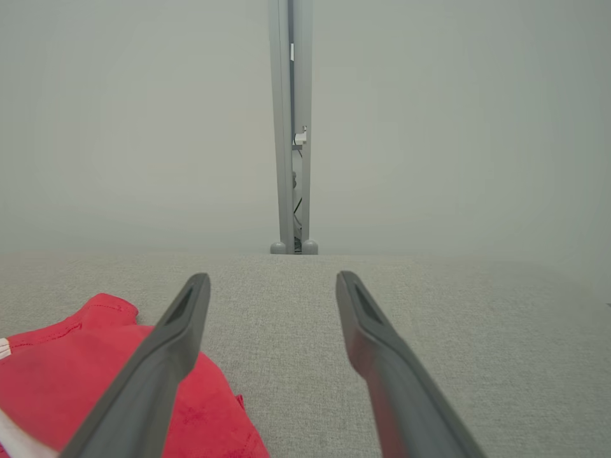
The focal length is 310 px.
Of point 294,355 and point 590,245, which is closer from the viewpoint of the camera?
point 294,355

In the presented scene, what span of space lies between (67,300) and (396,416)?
0.403m

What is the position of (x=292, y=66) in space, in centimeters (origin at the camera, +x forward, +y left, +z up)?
(63.2, 2.7, 31.3)

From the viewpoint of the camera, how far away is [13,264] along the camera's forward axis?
43.3 cm

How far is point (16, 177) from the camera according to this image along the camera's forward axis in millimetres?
679

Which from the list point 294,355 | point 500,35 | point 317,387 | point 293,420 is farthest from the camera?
point 500,35

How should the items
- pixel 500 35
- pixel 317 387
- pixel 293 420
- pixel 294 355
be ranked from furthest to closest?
1. pixel 500 35
2. pixel 294 355
3. pixel 317 387
4. pixel 293 420

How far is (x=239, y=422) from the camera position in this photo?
0.179m

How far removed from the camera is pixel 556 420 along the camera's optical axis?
23.2 cm

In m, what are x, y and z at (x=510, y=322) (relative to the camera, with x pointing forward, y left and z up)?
(0.331, -0.205, -0.095)

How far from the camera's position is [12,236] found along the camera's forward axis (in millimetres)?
736

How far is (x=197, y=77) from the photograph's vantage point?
61.8 centimetres

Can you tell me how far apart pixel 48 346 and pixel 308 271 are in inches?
11.39

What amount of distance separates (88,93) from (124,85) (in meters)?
0.083

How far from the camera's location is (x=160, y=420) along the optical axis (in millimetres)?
63

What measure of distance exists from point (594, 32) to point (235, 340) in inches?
30.74

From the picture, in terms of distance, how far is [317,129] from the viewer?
2.185 feet

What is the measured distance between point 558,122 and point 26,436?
2.861 ft

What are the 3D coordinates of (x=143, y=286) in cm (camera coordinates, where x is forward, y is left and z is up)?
(36.3, 19.9, -7.0)

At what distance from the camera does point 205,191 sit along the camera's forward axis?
705mm

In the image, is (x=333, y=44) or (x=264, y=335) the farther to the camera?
(x=333, y=44)

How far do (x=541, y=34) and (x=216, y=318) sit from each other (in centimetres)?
71.8

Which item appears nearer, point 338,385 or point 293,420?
point 293,420
